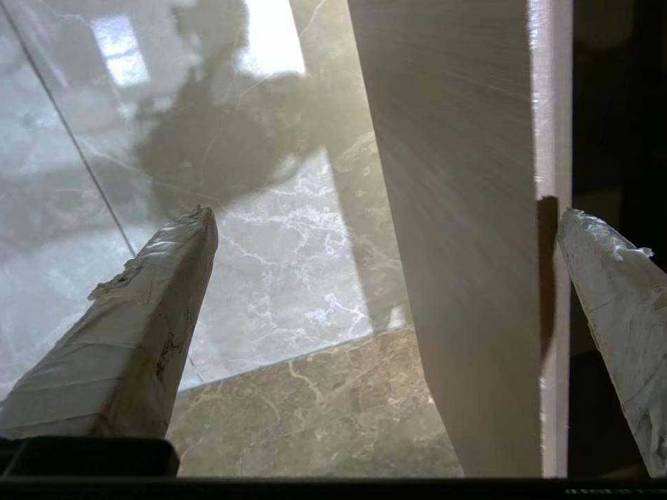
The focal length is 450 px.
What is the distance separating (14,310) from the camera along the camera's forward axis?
2.112ft

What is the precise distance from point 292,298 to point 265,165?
0.692 ft

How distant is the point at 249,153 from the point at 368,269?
0.805 feet

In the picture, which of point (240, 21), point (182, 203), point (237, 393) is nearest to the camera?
point (240, 21)

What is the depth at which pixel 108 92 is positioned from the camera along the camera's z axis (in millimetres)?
537

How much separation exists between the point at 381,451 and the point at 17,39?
2.052 feet

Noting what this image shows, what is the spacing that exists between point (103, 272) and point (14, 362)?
0.208 meters

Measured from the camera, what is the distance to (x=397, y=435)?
0.560m

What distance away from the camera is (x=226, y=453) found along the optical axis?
61.3cm

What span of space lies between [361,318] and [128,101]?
0.447m

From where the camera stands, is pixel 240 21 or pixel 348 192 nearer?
pixel 240 21

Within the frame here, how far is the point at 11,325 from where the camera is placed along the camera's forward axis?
0.653 m

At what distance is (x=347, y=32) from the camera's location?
0.542 m

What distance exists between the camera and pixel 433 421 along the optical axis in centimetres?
56.4

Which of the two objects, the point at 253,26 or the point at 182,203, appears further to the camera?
the point at 182,203

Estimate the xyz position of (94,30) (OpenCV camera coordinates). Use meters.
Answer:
(-0.264, -0.244, 0.508)

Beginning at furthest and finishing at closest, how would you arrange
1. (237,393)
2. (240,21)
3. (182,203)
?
(237,393) → (182,203) → (240,21)

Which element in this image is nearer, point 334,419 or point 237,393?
point 334,419

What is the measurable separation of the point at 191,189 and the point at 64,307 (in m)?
0.257

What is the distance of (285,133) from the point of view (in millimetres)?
583

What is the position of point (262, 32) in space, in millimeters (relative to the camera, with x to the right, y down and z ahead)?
(-83, -255, 529)

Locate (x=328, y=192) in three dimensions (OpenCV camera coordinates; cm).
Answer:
(-0.5, -8.0, 62.5)

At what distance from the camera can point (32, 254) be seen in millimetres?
611
